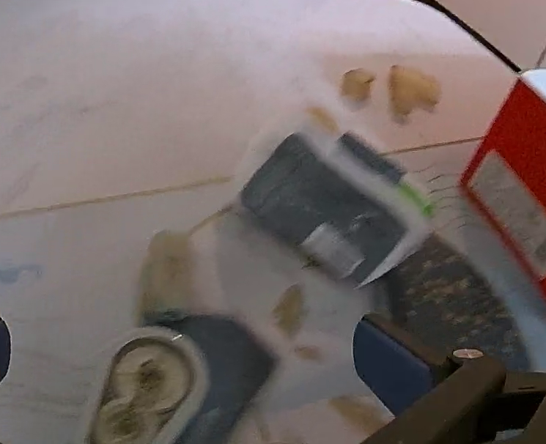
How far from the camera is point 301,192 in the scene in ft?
1.057

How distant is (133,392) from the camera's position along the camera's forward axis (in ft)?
0.753

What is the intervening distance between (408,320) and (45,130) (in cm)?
26.4

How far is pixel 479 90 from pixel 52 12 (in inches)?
17.49

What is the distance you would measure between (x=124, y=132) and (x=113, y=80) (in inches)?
2.42

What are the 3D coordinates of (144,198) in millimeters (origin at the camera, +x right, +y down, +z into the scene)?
(-78, -14, 328)

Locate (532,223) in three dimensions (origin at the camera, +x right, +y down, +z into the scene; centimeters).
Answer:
(19.0, 0.3, 37.0)

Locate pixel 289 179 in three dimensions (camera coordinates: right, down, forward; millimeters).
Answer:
(10, -24, 322)

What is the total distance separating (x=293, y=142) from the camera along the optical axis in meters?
0.316

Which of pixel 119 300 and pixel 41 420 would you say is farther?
pixel 119 300

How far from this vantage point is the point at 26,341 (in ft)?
0.799

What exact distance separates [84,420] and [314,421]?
11.1cm

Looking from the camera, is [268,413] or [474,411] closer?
[474,411]

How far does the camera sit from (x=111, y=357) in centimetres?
25.3

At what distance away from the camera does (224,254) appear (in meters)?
0.316

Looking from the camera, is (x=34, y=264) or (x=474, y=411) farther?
(x=34, y=264)

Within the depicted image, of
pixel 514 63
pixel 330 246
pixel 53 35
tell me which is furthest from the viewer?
pixel 514 63

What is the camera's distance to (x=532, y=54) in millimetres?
2023

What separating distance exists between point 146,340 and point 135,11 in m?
0.350

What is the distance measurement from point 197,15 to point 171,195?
0.247 m

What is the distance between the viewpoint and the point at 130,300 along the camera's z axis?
27.8 cm

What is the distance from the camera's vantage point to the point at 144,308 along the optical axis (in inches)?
10.75

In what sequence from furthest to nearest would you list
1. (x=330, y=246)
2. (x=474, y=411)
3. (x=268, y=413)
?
(x=330, y=246), (x=268, y=413), (x=474, y=411)
